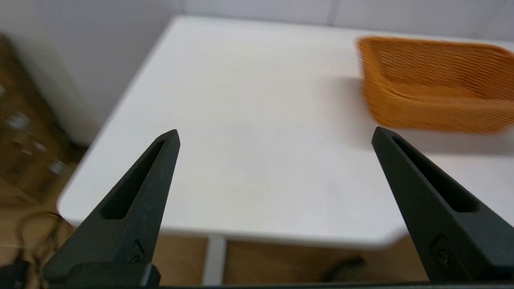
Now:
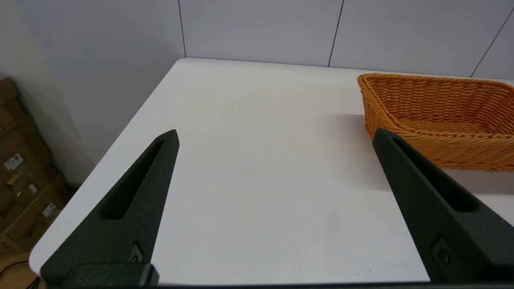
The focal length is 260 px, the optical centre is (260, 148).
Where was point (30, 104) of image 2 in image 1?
[26, 63]
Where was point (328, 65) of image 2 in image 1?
[328, 22]
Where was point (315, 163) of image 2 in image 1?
[311, 126]
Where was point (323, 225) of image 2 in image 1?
[315, 182]
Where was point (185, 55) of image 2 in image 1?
[181, 10]
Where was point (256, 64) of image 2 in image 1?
[256, 22]
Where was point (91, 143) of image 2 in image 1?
[92, 103]
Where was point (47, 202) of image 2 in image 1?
[54, 158]
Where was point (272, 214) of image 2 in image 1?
[269, 172]
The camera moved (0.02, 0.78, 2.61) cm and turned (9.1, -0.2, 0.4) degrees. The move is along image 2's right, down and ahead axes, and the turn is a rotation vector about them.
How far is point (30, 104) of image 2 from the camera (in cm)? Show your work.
Same point in image 1: (26, 63)
Lens distortion: small
Without the rotation = (26, 63) rotated by (-9.1, 0.2, -0.4) degrees = (36, 109)
Shift in x = 36 - 30 = 6 px, too small to triangulate
Estimated depth ≈ 92.6 cm
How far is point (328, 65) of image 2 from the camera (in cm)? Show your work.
Same point in image 1: (328, 22)
Lens distortion: small
Without the rotation = (328, 22) rotated by (-9.1, 0.2, -0.4) degrees = (324, 69)
Shift in x = 324 - 328 = -4 px, too small to triangulate
Estimated depth ≈ 71.2 cm
